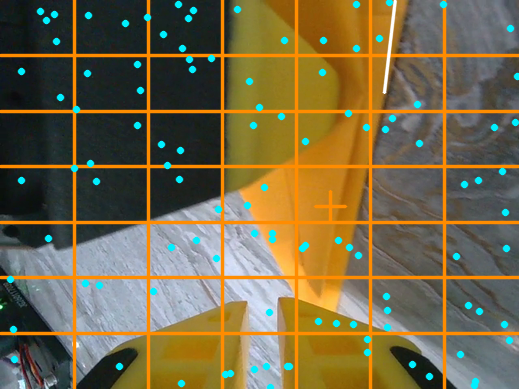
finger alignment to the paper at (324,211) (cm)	right 1.9 / up 2.6
